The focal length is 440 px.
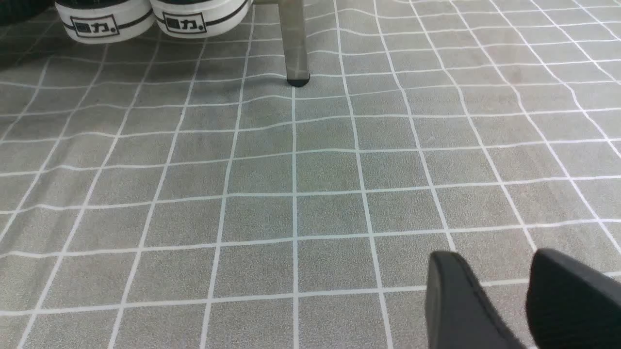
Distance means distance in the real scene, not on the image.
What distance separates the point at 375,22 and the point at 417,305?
1.110 ft

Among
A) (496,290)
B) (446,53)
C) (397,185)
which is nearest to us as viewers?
(496,290)

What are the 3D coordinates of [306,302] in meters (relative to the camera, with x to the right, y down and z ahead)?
(-0.003, 0.069, 0.245)

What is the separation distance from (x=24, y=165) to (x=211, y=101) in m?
0.150

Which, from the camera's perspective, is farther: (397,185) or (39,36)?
(39,36)

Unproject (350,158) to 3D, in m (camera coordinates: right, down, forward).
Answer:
(0.029, -0.015, 0.327)

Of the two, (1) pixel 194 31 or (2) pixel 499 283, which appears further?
(1) pixel 194 31

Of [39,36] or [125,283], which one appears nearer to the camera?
[125,283]

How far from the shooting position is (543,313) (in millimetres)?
113

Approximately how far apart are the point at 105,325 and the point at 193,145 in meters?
0.150

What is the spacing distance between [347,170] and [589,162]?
0.567 feet

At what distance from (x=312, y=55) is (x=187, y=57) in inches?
4.90

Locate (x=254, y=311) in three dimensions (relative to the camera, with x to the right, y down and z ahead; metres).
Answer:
(-0.031, 0.074, 0.243)

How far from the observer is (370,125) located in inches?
13.90

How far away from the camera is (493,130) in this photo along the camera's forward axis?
1.128 ft

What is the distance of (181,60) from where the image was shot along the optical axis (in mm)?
437

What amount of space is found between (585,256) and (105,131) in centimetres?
35.5

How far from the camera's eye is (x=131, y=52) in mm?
456

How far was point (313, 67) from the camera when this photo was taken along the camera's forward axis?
418 millimetres

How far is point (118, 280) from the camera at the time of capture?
10.24 inches

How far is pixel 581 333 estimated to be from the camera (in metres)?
0.099

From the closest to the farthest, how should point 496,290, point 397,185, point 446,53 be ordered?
1. point 496,290
2. point 397,185
3. point 446,53

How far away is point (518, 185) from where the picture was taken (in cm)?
30.2
